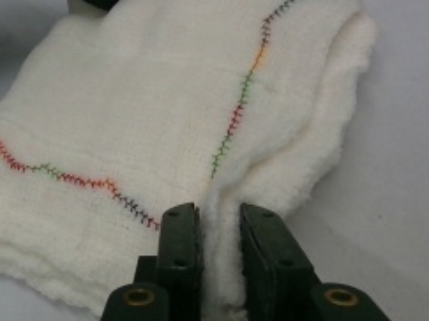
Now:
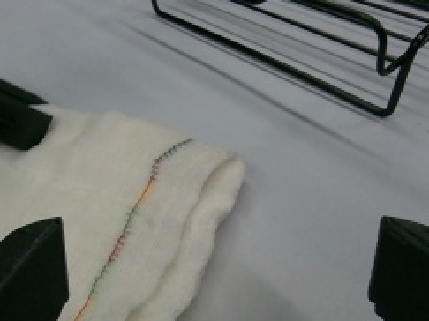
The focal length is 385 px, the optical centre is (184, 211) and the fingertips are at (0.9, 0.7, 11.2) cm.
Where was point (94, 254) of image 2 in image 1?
[208, 130]
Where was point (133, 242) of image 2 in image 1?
[254, 111]
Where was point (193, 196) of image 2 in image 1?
[319, 57]
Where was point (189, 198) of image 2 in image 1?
[315, 60]
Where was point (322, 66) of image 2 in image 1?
out of view
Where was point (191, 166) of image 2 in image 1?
[311, 23]
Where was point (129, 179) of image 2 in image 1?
[237, 42]
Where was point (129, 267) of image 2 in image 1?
[254, 134]
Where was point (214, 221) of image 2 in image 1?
[352, 79]
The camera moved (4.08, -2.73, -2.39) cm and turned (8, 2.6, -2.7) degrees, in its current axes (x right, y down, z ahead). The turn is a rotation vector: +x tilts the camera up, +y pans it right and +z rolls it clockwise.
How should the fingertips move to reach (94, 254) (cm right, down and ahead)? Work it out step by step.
Match in image 1: (208, 130)
Lens distortion: small
Corrected for the turn = (208, 130) rotated by (-8, -2.6, 2.7) degrees = (193, 186)
Shift in x = 193 - 94 = 99 px
Pixels from centre = 193 - 184 = 9 px
Depth = (focal length · move right - pixels from centre · move ahead) / shift = (385 · 4.08 - 9 · (-2.39)) / 99 = (1570.8 - (-21.51)) / 99 = 1592.31 / 99 = 16.1 cm
Right of the camera = (x - centre x) · depth / focal length = (94 - 184) · 16.1 / 385 = -3.8 cm
Down from the camera = (y - centre y) · depth / focal length = (254 - 211) · 16.1 / 385 = 1.8 cm
Offset = (right, down, depth) - fingertips = (-3.8, 1.8, 16.1) - (0.9, 0.7, 11.2) = (-4.7, 1.1, 4.9) cm
Between the fingers? no
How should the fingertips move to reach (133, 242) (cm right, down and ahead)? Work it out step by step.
Match in image 1: (254, 111)
Lens distortion: small
Corrected for the turn = (254, 111) rotated by (-8, -2.6, 2.7) degrees = (238, 170)
Shift in x = 238 - 133 = 105 px
Pixels from centre = 238 - 184 = 54 px
Depth = (focal length · move right - pixels from centre · move ahead) / shift = (385 · 4.08 - 54 · (-2.39)) / 105 = (1570.8 - (-129.06)) / 105 = 1699.86 / 105 = 16.2 cm
Right of the camera = (x - centre x) · depth / focal length = (133 - 184) · 16.2 / 385 = -2.1 cm
Down from the camera = (y - centre y) · depth / focal length = (242 - 211) · 16.2 / 385 = 1.3 cm
Offset = (right, down, depth) - fingertips = (-2.1, 1.3, 16.2) - (0.9, 0.7, 11.2) = (-3.0, 0.6, 5.0) cm
Between the fingers? no
